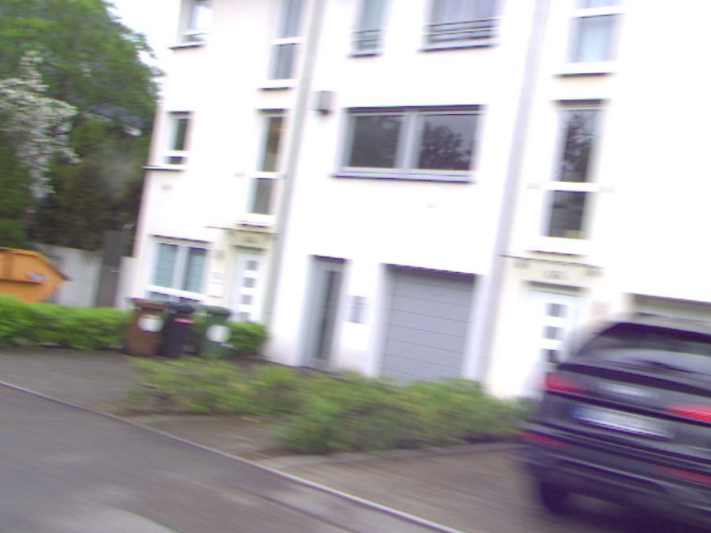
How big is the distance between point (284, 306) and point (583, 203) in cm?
643

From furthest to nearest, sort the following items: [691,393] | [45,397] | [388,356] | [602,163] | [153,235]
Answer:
[153,235]
[388,356]
[602,163]
[45,397]
[691,393]

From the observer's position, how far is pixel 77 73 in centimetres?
2756

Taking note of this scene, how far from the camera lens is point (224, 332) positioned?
47.6 ft

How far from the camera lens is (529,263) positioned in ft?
39.7

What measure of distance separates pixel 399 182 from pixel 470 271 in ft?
7.64

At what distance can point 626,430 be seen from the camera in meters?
4.69

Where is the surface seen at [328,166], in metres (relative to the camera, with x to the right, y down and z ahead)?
(-0.47, -1.86, 15.53)

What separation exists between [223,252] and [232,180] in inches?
60.2

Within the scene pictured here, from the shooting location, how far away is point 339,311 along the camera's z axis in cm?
1490

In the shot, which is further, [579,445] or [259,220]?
[259,220]

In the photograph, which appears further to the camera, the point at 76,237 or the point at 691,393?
the point at 76,237

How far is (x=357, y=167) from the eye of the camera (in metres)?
17.0

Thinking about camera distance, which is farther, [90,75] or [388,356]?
[90,75]

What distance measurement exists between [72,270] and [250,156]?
22.3 feet

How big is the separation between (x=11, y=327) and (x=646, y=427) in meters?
10.3

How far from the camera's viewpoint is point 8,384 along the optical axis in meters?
8.96

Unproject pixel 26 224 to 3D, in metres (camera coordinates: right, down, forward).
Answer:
(-8.09, -0.96, 21.29)

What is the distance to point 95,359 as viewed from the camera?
1269 centimetres

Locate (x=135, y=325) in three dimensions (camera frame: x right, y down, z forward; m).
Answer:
(-3.51, 0.96, 13.47)

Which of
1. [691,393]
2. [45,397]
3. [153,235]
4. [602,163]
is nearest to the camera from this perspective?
[691,393]

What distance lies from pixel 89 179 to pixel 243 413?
1424 cm

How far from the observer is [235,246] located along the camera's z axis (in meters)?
17.1
